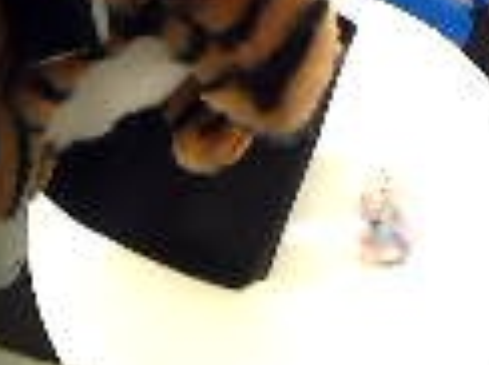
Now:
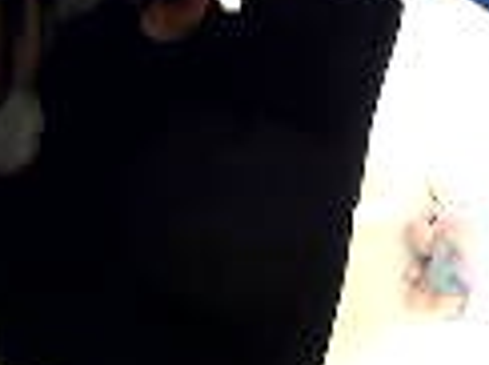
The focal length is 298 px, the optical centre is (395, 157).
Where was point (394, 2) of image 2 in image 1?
[352, 30]
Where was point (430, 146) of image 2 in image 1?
[387, 140]
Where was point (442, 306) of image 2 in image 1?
[385, 255]
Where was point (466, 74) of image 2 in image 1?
[422, 88]
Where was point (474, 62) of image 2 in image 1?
[430, 79]
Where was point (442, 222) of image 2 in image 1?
[388, 192]
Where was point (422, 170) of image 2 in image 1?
[379, 158]
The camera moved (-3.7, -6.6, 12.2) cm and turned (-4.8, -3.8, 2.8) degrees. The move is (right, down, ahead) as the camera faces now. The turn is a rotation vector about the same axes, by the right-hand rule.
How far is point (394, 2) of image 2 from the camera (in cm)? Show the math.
Same point in image 1: (352, 30)
Lens distortion: too large to triangulate
Estimated depth ≈ 17.8 cm
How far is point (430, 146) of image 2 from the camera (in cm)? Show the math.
Same point in image 1: (387, 140)
Lens distortion: small
Corrected for the turn = (387, 140) rotated by (4.8, 3.8, -2.8) degrees = (405, 115)
Disparity in y = 115 − 146 = -31 px
Pixels from centre = 115 − 157 = -42 px
Depth = (focal length × move down − pixels from centre × move ahead) ÷ disparity = (298 × (-6.6) − (-42) × 12.2) ÷ (-31) = (-1966.8 − (-512.4)) ÷ (-31) = -1454.4 ÷ (-31) = 46.9 cm
